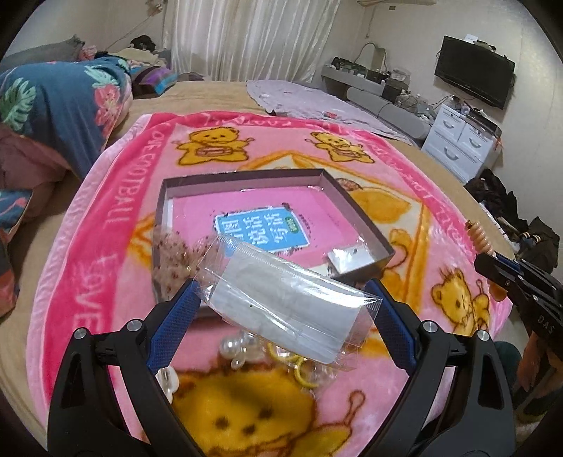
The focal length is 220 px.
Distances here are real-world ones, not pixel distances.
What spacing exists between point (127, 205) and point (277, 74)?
108.54 inches

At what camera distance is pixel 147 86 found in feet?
2.679

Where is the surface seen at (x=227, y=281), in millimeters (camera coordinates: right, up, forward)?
(-26, -28, 101)

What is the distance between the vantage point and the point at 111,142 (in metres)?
0.472

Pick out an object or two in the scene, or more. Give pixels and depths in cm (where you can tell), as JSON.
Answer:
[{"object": "lacy scrunchie", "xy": [174, 260], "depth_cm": 21.7}, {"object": "blue label", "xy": [262, 231], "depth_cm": 31.0}, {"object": "clear plastic packet", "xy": [285, 299]}, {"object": "shallow grey box", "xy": [366, 229], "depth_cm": 33.0}, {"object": "bundled floral quilt", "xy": [63, 105]}]

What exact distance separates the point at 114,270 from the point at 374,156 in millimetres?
722

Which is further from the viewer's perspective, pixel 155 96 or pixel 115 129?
pixel 155 96

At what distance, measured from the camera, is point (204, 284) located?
0.332ft

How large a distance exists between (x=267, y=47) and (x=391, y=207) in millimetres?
2649

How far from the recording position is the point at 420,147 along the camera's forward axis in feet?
4.899

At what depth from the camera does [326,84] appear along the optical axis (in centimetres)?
256.4

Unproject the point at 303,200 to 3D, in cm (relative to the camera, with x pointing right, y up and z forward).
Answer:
(4.2, 4.2, 38.9)

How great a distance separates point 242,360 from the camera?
163mm

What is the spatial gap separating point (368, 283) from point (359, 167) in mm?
506

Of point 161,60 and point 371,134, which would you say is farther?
point 161,60

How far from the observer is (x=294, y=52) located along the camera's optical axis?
2121mm

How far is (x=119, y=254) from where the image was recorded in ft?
0.779

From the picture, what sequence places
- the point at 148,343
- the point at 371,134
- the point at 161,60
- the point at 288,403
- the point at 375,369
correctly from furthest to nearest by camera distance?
1. the point at 161,60
2. the point at 371,134
3. the point at 375,369
4. the point at 288,403
5. the point at 148,343
